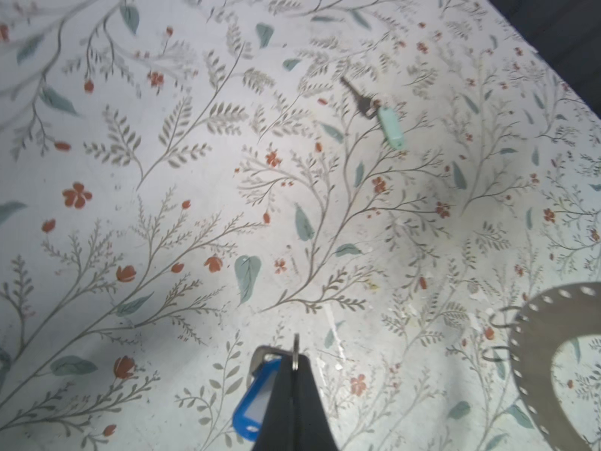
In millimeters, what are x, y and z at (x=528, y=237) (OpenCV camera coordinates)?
(259, 13, 296)

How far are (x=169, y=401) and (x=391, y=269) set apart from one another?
0.623 ft

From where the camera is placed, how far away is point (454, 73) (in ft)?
1.105

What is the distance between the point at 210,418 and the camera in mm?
158

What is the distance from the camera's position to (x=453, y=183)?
28.2 cm

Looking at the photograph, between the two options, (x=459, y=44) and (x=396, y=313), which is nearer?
(x=396, y=313)

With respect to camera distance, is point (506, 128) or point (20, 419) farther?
point (506, 128)

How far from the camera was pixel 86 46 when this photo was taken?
0.644ft

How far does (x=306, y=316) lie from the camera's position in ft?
0.637

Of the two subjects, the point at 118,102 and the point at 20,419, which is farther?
the point at 118,102

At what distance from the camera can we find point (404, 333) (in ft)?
0.710

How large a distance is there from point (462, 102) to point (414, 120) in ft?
0.296

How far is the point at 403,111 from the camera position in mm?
289

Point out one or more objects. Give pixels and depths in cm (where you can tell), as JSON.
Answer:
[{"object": "blue-tagged key", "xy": [256, 401]}, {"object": "worktop", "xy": [166, 195], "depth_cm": 18.5}]

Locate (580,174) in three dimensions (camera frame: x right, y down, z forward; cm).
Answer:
(38.7, -6.5, 36.2)

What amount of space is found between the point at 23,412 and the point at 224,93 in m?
0.239

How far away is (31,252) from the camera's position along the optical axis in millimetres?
151

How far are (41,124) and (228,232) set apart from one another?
0.480 ft
